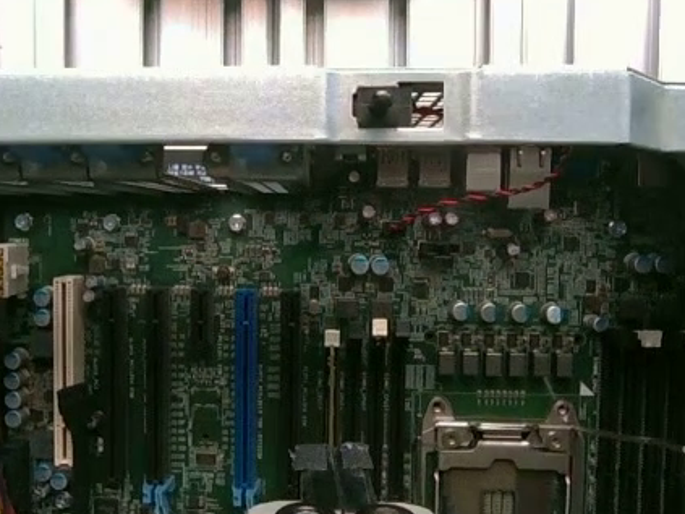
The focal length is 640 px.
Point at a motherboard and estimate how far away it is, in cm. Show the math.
Pixel: (243, 333)
Opposite edges: (8, 357), (666, 366)
Size in the image = sqrt((666 - 8)^2 + (366 - 357)^2) = 658 px
Physical size: about 29.9 cm
Distance = focal length * physical size / size in the image = 640 * 29.9 / 658 = 29.1 cm
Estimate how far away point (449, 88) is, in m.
0.140
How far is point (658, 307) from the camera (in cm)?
28.4
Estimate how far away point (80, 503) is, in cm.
29.5
